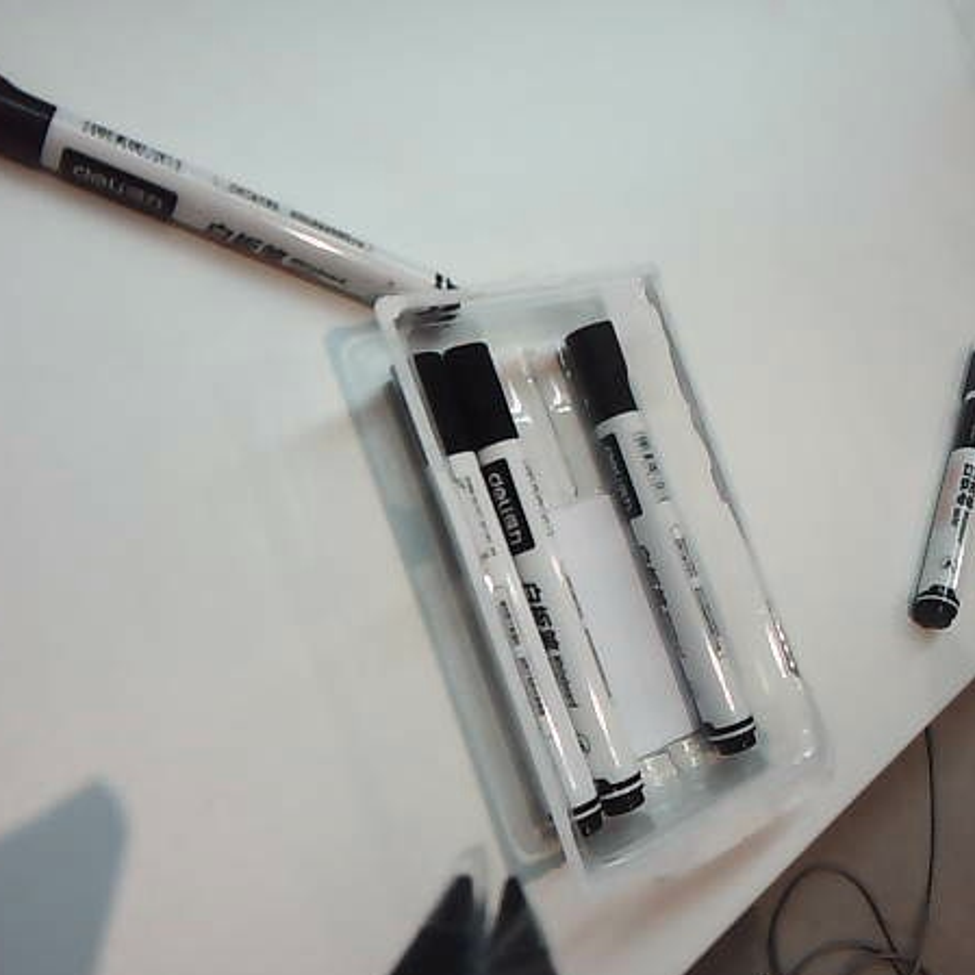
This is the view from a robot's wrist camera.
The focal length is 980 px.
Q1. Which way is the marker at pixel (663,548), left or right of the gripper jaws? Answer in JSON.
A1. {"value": "right"}

